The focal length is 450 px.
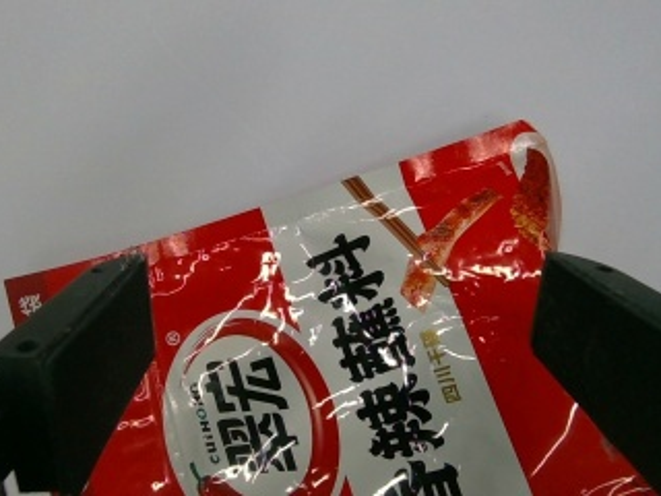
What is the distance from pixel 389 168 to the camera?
18.2cm

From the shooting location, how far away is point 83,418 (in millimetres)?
67

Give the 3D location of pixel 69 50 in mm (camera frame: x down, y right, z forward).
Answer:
(-100, -133, 216)

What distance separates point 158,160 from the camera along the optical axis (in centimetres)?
20.0

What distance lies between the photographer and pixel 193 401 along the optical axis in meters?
0.165

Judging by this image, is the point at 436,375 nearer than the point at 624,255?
Yes

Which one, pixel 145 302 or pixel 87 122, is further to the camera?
pixel 87 122

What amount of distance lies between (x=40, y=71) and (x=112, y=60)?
38mm

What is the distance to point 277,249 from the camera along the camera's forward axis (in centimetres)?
18.0

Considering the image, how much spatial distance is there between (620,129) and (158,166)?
0.658ft

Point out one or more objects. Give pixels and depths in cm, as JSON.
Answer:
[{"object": "red sachet", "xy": [372, 352], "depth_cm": 16.9}]

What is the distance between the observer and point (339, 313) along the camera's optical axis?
0.174 m

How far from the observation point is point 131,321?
8.3cm

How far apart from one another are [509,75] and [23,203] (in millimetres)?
228

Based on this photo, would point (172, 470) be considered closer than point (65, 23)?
Yes

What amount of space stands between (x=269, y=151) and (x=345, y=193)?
43 mm

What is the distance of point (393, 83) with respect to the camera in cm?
20.6

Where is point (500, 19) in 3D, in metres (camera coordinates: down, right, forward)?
(-0.106, 0.078, 0.213)
